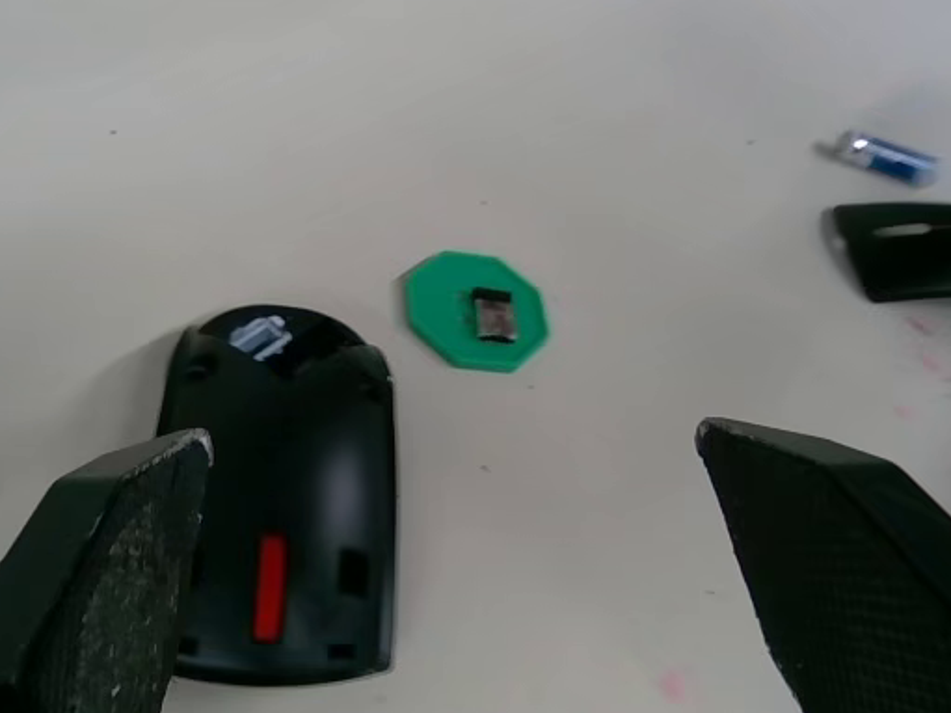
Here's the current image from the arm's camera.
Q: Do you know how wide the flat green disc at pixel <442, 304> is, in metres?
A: 0.05
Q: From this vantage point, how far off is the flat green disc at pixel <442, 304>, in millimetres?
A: 234
